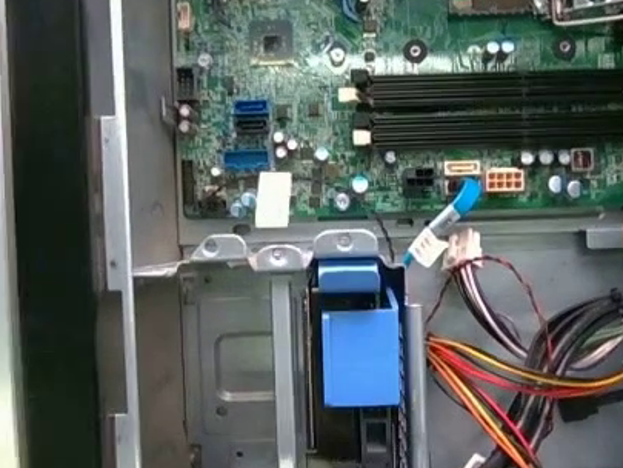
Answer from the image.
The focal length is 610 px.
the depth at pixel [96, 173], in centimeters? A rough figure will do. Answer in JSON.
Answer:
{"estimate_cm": 16}
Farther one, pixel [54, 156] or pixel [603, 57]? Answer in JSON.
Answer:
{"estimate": "pixel [603, 57]"}
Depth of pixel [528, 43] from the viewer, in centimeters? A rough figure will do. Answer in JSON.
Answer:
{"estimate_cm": 31}
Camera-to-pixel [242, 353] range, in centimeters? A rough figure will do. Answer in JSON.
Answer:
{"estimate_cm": 33}
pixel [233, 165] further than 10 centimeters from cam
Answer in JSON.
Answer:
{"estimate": true}
